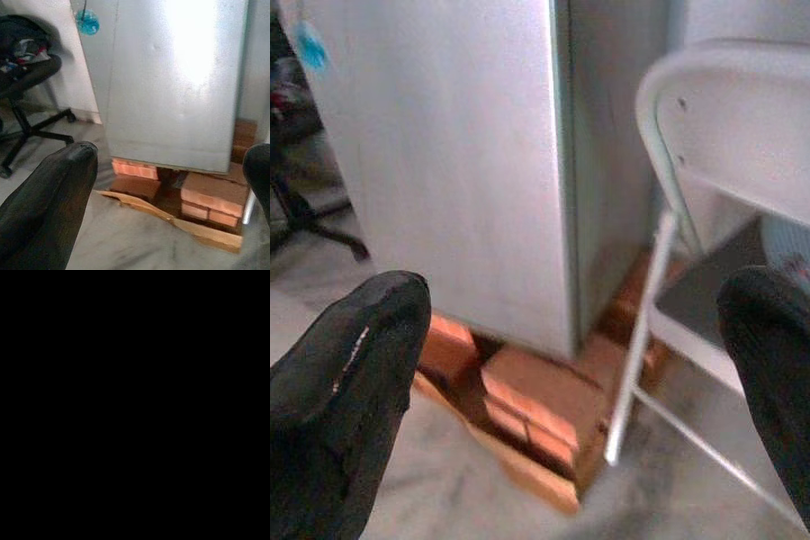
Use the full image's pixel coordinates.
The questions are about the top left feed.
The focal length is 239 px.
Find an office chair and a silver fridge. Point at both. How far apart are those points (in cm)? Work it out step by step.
Office chair: at (14, 75), depth ≈ 102.2 cm
Silver fridge: at (169, 81), depth ≈ 68.2 cm
Difference across the image ≈ 66.4 cm
Depth difference = 102.2 - 68.2 = 34.0 cm
Straight-line distance = √(difference across the image² + depth difference²) = √(66.4² + 34.0²) = 74.6 cm
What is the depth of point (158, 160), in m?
0.891
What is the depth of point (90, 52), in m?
0.723
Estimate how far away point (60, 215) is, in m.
0.068
